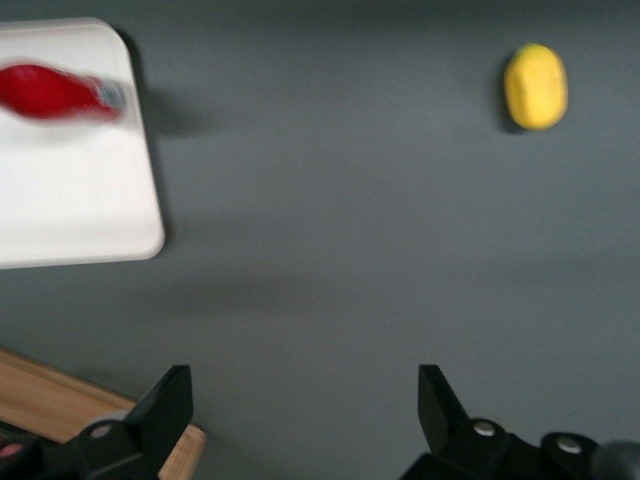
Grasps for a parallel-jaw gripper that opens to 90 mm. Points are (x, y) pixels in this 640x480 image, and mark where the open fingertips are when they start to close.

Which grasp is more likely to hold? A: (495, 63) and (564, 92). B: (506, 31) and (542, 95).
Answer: A

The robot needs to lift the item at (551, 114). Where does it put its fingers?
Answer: [[488, 93], [568, 74]]

